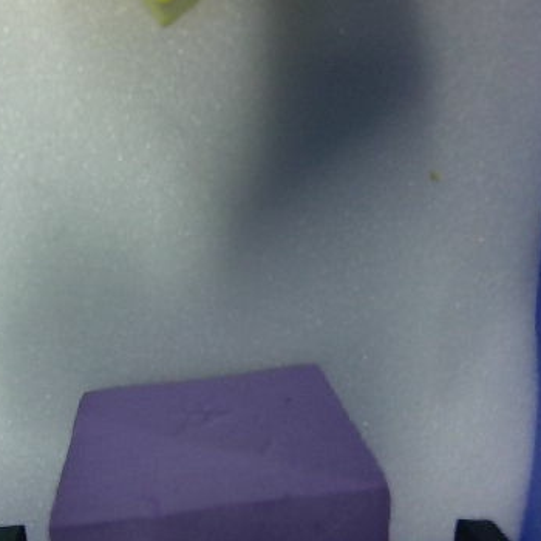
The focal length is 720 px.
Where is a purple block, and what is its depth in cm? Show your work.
Pixel: (218, 524)
Edges: (53, 510), (388, 510)
Apparent span = 388 - 53 = 335 px
Actual span ~ 5.8 cm
Depth = focal length * actual span / apparent span = 720 * 5.8 / 335 = 12.5 cm
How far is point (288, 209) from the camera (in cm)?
16.6
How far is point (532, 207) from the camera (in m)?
0.166
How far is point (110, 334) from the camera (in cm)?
17.3
